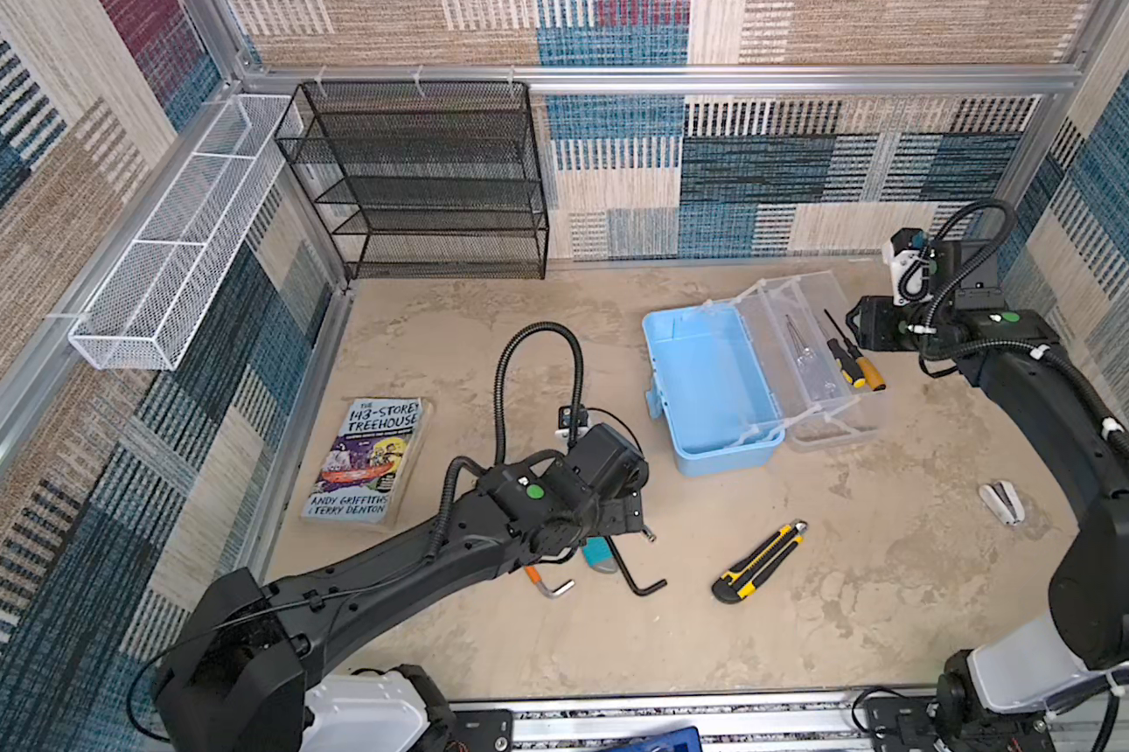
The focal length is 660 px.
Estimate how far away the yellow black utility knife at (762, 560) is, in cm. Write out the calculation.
Edge pixels: (720, 602), (803, 519)
Actual span ≈ 16.2 cm
Span in pixels = √((803 - 720)² + (602 - 519)²) = 117 px
Distance from the camera = focal length · actual span / span in pixels = 660 · 16.2 / 117 = 91.4 cm
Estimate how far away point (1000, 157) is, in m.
1.11
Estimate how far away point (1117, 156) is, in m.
0.91
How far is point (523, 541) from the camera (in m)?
0.55
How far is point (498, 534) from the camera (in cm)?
53.5
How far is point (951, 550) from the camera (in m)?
0.90
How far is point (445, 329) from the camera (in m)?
1.15
